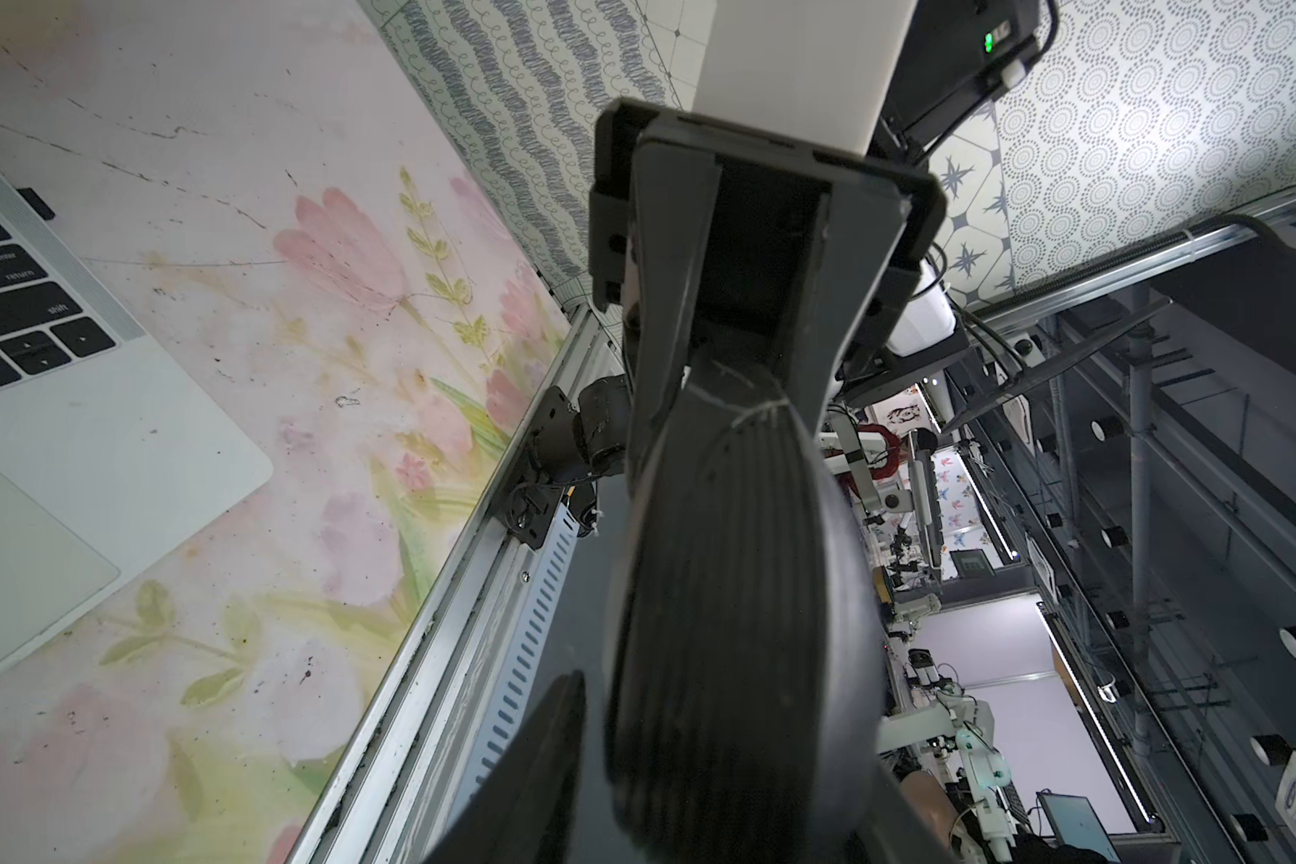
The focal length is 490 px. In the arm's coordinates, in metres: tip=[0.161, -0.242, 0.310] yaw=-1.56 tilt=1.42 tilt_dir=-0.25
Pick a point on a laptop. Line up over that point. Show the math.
Laptop: pixel (127, 460)
Spot straight below the gripper: (71, 844)
Error right in the picture ≈ -0.078 m (measured in the arm's xy plane; from this camera angle, the point appears right of the landing spot)
Error up in the picture ≈ 0.134 m
Picture right, in the arm's axes = (cos(yaw), sin(yaw)) = (cos(-1.56), sin(-1.56)) = (0.011, -1.000)
Picture up, in the arm's axes = (-sin(yaw), cos(yaw)) = (1.000, 0.011)
Move = error right · picture right + error up · picture up = -0.078 · (0.011, -1.000) + 0.134 · (1.000, 0.011) = (0.133, 0.079) m
Target = tip + move = (0.161, -0.242) + (0.133, 0.079) = (0.294, -0.163) m
Length of the move = √(0.133² + 0.079²) = 0.155 m
Lined up before moving (within 0.02 m)? 0.155 ≥ 0.02, so no
